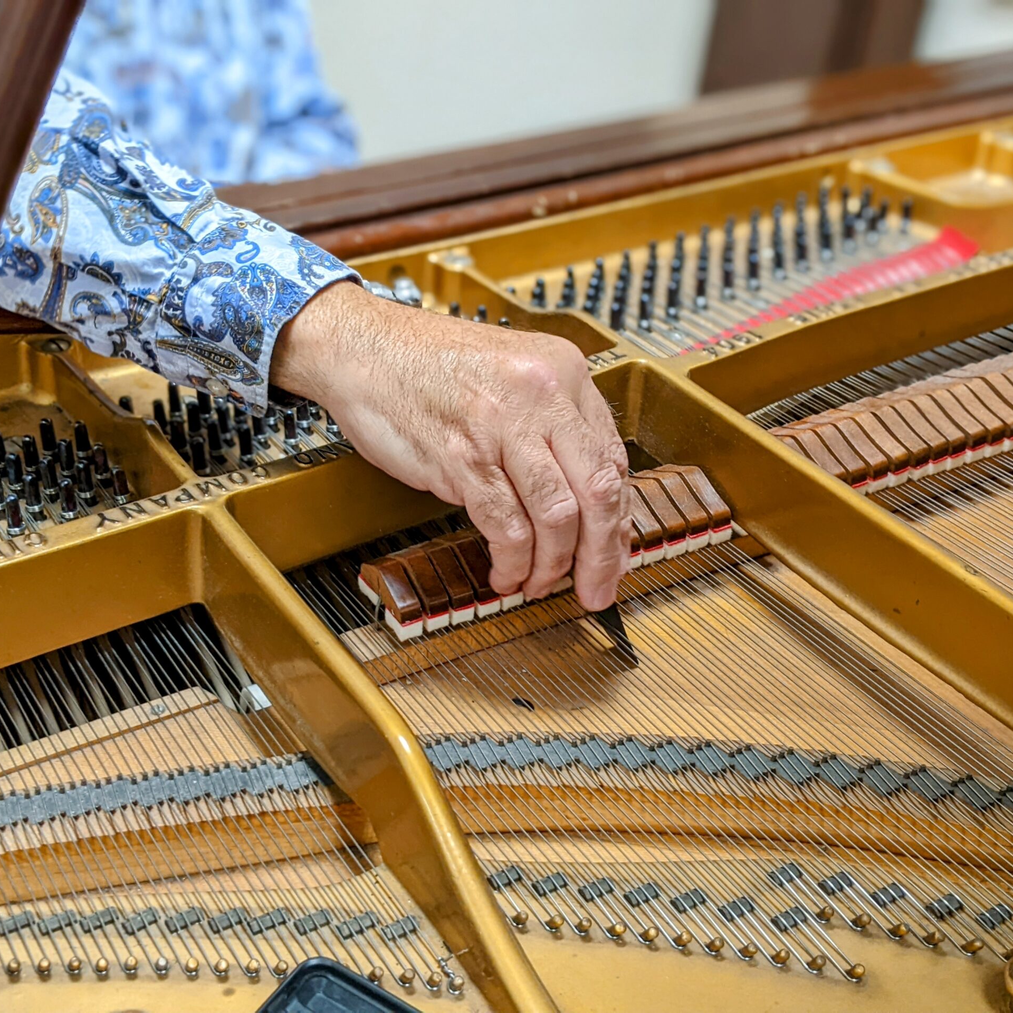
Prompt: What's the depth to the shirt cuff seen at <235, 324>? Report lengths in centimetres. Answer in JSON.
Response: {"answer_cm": 85.9}

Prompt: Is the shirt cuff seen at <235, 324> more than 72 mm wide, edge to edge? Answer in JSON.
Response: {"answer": true}

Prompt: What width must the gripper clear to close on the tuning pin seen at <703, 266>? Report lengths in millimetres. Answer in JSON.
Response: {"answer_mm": 7}

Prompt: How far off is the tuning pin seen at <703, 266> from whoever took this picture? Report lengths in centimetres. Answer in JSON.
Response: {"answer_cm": 108.4}

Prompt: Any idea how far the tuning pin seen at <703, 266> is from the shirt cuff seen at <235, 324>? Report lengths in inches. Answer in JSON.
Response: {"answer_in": 13.0}

